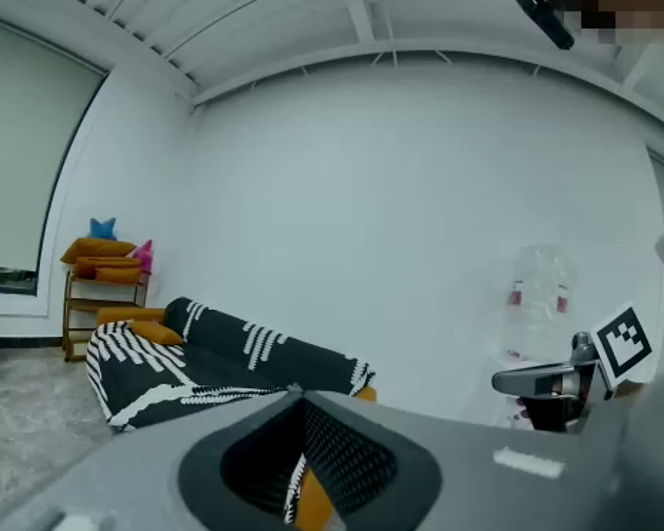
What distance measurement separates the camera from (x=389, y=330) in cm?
106.4

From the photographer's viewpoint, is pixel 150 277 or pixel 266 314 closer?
pixel 266 314

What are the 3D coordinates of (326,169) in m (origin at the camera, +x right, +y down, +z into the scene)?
(-0.024, -0.605, 1.320)

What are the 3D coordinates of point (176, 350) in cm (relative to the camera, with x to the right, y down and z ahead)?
(-94.0, 51.2, 104.2)

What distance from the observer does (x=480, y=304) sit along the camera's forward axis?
966mm

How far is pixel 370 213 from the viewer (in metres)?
1.20

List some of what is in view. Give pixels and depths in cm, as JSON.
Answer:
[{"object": "small wooden shelf", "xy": [100, 290], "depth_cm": 118.6}, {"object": "plain white wall", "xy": [439, 184], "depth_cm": 112.0}]

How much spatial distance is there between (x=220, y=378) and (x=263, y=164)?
144.4 centimetres

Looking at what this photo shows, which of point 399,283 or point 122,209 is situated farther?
point 122,209

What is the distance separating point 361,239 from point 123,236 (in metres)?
1.92

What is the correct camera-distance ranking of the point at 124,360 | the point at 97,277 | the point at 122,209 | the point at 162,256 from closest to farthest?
the point at 124,360
the point at 97,277
the point at 122,209
the point at 162,256

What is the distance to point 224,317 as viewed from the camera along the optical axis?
4.270 ft

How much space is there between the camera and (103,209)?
116.1 cm

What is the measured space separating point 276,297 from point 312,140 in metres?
1.08

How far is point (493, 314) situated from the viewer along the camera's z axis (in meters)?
0.94

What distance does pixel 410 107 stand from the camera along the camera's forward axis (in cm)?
123.9

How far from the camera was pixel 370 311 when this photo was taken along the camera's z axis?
1106 millimetres

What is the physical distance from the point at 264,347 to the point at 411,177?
1265 mm
